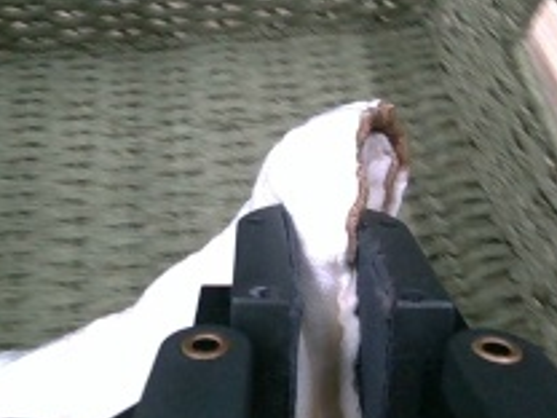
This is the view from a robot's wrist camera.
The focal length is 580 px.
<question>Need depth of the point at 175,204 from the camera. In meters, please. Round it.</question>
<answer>0.26m.</answer>
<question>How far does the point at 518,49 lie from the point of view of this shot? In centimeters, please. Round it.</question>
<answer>23cm.</answer>
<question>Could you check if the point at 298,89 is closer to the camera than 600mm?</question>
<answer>Yes.</answer>
